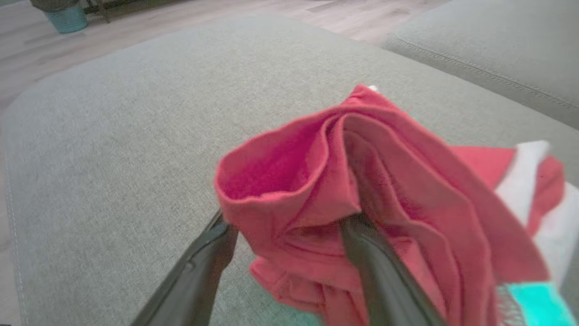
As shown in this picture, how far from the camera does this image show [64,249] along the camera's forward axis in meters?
0.148

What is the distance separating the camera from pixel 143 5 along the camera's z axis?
1.770m

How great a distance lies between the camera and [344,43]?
1.156 feet

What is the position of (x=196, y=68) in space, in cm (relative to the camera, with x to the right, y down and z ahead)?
(-11.3, -11.4, 28.4)

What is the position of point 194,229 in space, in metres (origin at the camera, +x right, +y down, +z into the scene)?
(-0.061, 0.043, 0.144)

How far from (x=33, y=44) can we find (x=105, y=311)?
6.750 ft

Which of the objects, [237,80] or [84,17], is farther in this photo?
[84,17]

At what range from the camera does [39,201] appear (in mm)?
176

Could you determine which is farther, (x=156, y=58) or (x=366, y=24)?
(x=366, y=24)

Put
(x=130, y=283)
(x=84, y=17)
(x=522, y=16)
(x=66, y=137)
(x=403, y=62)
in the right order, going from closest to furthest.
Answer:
(x=130, y=283) < (x=66, y=137) < (x=403, y=62) < (x=522, y=16) < (x=84, y=17)

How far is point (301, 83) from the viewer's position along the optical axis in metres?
0.253

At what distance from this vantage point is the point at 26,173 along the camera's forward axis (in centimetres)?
19.7

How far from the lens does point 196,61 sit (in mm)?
298

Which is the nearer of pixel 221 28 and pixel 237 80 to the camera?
pixel 237 80

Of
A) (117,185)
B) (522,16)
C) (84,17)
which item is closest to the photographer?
(117,185)

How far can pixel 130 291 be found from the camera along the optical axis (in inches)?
4.95

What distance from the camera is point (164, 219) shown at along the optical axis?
0.497 ft

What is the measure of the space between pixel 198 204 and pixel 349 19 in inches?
70.00

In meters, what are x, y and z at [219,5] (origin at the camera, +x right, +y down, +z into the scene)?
(-0.518, -1.153, 1.751)

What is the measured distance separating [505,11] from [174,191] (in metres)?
0.773

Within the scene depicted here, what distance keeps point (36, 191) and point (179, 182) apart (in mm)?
133

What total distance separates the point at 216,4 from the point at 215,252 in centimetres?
215.8

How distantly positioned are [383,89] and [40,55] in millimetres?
1851
